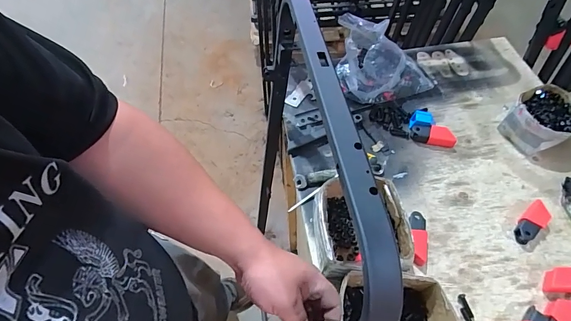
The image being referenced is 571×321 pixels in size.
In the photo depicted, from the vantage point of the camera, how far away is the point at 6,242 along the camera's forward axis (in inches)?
7.94

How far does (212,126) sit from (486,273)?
1.366 meters

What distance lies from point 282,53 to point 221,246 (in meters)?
0.366

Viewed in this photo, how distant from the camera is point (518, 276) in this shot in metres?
0.608

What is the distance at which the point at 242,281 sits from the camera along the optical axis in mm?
414

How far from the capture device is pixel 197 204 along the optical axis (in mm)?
399

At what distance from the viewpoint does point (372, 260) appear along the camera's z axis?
1.063ft

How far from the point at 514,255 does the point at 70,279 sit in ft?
2.164

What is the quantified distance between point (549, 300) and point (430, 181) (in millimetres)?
254

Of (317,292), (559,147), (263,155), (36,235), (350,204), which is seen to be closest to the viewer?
(36,235)

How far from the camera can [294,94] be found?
0.819 m

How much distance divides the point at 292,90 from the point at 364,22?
0.233 m

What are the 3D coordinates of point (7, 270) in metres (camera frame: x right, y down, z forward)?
(-0.158, 0.062, 0.207)

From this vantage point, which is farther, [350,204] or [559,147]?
[559,147]

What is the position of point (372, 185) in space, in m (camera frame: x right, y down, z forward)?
(0.079, 0.022, 0.328)

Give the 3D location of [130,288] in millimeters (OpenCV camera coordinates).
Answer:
(-123, 100, 291)

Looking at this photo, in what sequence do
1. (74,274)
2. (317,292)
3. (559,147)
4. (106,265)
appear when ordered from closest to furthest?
(74,274), (106,265), (317,292), (559,147)

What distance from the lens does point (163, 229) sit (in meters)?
0.409

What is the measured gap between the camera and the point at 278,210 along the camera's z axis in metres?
1.562

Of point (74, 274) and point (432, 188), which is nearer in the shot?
point (74, 274)

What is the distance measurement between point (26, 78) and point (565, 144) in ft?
3.049

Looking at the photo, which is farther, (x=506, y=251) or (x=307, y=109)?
(x=307, y=109)

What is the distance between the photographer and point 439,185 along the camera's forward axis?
2.284 ft
